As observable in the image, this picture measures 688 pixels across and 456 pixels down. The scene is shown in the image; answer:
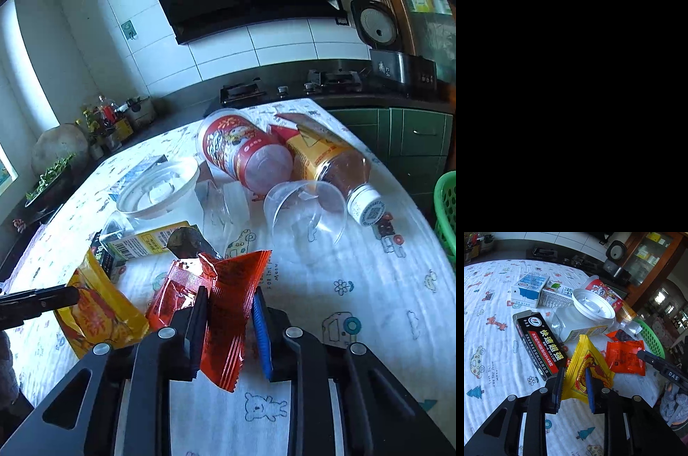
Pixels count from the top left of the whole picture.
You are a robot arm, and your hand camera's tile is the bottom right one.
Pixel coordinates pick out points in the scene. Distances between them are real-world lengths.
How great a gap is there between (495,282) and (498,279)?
0.97 inches

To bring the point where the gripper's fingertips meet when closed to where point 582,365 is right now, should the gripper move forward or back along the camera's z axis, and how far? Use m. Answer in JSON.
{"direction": "back", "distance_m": 0.018}

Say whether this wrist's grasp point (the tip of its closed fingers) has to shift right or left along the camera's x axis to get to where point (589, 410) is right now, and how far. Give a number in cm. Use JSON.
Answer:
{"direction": "right", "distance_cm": 2.2}

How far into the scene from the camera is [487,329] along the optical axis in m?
0.134

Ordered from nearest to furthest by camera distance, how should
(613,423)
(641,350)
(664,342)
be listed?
(613,423) < (641,350) < (664,342)

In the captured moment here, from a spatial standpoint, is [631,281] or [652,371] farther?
[631,281]

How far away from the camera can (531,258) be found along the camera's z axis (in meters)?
0.475

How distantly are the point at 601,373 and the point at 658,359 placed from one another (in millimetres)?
132

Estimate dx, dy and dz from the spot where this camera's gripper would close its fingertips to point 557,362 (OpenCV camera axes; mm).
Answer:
(-23, -9, 10)

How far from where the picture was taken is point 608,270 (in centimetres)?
87.9

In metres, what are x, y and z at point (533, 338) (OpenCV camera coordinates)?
(-0.062, -0.008, 0.145)

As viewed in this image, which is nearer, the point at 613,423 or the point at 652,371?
the point at 613,423

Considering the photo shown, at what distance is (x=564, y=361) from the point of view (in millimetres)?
146

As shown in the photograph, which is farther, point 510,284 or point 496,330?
point 510,284

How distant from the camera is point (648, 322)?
3.390 meters

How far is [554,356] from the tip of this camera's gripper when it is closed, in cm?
3.5

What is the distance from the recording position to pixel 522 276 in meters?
0.271

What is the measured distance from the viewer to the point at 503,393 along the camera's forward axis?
101 millimetres

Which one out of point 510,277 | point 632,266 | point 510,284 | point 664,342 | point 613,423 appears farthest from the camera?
point 664,342

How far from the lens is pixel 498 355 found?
12.5 cm

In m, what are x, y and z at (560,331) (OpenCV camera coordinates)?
(-0.024, -0.019, 0.164)

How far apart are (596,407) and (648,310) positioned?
20.852 feet

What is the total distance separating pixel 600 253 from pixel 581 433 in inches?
61.69

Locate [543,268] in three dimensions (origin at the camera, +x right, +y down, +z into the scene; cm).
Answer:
(-14.3, -33.6, 37.3)

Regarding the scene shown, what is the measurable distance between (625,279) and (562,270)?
2.664ft

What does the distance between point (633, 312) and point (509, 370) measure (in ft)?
1.122

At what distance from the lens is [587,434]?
111mm
